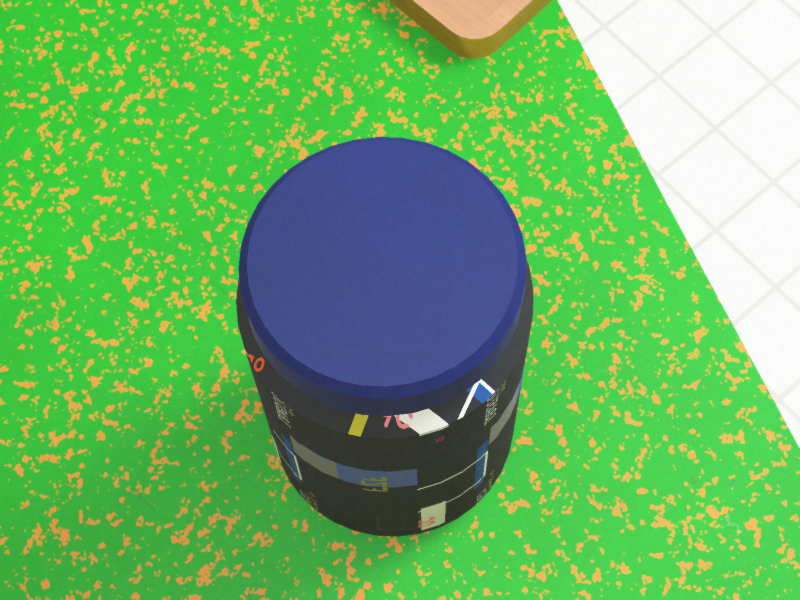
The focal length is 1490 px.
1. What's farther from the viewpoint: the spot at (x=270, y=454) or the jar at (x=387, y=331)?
The spot at (x=270, y=454)
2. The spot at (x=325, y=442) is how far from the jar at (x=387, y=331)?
About 38mm
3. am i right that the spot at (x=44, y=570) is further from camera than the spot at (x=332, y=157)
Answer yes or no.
Yes
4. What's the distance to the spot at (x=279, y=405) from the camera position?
About 332mm
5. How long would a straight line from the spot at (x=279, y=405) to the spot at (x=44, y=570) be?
About 113mm
